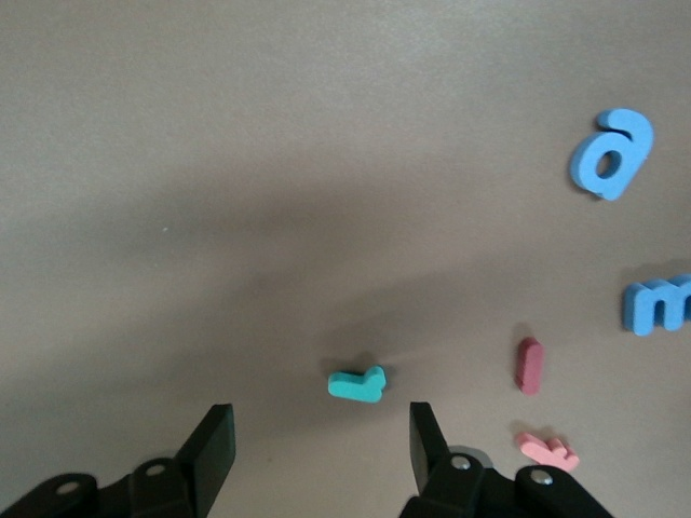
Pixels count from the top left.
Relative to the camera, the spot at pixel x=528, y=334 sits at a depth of 20 centimeters.
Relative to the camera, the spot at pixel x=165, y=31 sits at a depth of 15 centimeters.
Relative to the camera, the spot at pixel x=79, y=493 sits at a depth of 10 centimeters.
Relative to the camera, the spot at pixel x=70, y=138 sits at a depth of 17 centimeters.
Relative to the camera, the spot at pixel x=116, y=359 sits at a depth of 20 centimeters.
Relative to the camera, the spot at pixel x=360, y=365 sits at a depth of 20 centimeters.
